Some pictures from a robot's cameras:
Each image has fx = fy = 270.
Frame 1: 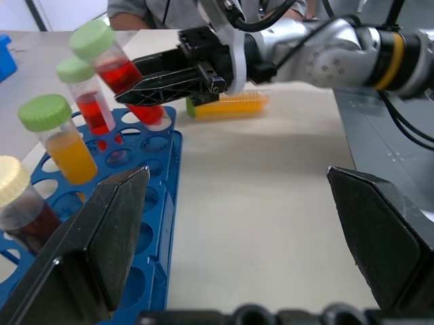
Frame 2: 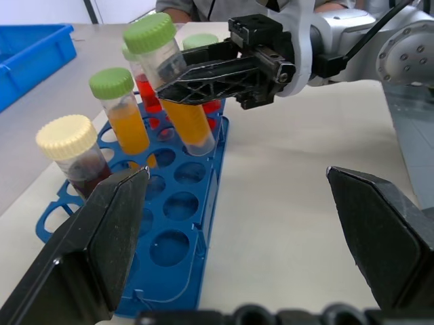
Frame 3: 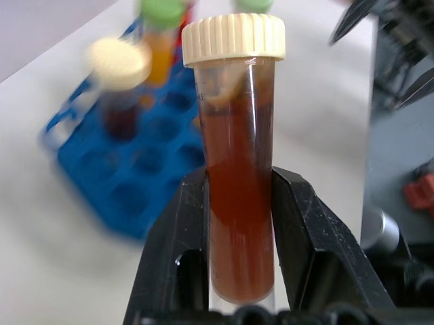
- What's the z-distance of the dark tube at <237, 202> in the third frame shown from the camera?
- 8.9 centimetres
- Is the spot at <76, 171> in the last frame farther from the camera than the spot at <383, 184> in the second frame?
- yep
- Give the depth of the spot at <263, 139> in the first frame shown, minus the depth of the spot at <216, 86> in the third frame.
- 24.7 centimetres
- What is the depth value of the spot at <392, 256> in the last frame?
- 35.4 centimetres
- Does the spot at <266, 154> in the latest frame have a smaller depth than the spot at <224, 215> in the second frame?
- yep
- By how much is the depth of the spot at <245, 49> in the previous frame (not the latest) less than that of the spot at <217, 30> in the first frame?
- 4.0 centimetres
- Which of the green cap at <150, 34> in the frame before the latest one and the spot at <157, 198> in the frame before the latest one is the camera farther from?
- the spot at <157, 198> in the frame before the latest one
